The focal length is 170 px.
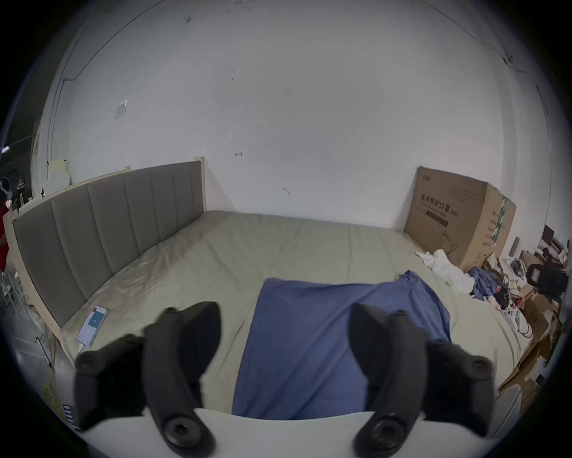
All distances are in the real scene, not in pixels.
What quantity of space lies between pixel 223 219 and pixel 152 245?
1.513 feet

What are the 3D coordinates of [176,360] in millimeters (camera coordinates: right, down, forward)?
(-40, 48, 41)

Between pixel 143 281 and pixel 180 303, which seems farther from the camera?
pixel 143 281

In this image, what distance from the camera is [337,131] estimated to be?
0.912m

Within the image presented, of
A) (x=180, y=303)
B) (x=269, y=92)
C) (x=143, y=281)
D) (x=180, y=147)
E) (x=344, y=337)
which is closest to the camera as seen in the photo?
(x=344, y=337)

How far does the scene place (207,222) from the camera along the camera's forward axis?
95.9cm

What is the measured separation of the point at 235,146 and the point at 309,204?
634 millimetres

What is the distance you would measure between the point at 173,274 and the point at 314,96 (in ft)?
3.883

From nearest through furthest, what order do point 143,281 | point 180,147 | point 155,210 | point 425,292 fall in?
point 143,281 < point 425,292 < point 155,210 < point 180,147

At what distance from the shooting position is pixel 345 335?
355 millimetres

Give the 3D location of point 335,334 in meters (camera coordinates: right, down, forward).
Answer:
(0.122, 0.260, 0.357)

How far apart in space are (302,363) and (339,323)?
0.492ft

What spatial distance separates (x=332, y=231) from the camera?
95.8 cm

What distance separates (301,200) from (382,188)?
0.578 m

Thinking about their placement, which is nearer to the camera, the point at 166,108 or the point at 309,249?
the point at 309,249

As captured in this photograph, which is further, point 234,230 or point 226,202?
point 226,202

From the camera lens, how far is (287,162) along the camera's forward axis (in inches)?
40.31

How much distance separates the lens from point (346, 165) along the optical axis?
0.994 meters

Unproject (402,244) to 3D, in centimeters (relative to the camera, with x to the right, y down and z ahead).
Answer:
(70.5, 8.8, 87.0)

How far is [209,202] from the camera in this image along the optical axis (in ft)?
3.833

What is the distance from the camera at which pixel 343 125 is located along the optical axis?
2.925ft

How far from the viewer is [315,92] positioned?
819mm

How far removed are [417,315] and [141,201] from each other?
1.116m
